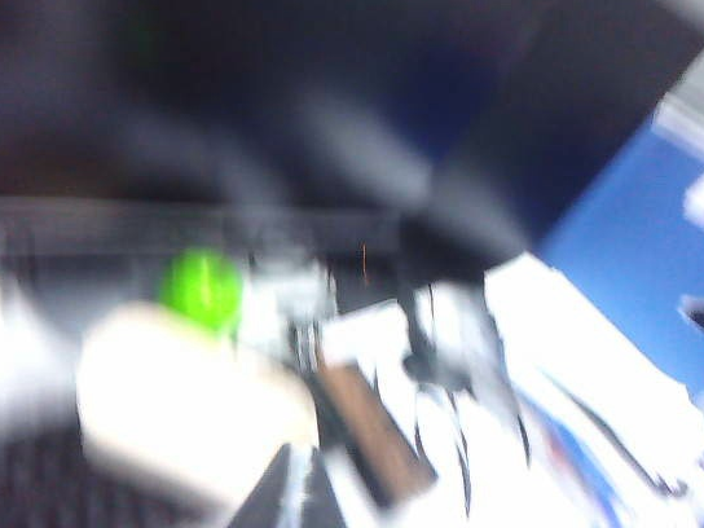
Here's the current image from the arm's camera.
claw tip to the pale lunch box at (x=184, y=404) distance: 362 millimetres.
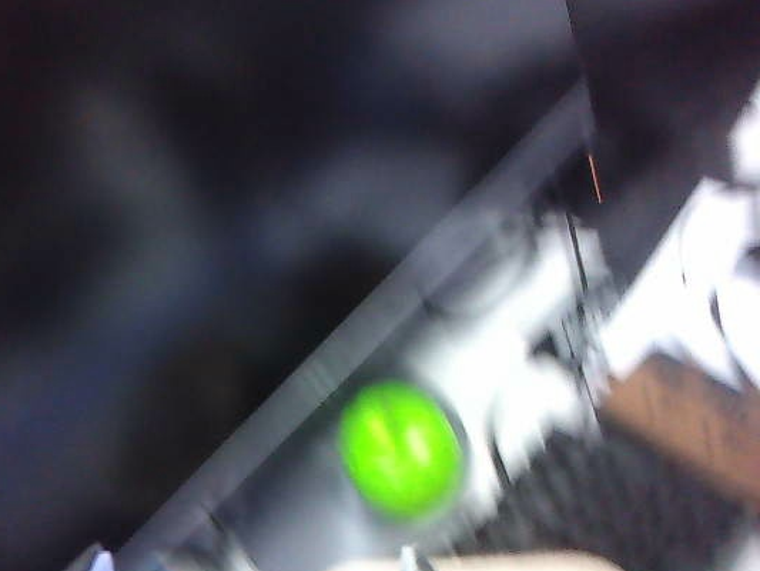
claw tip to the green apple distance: 357 millimetres.
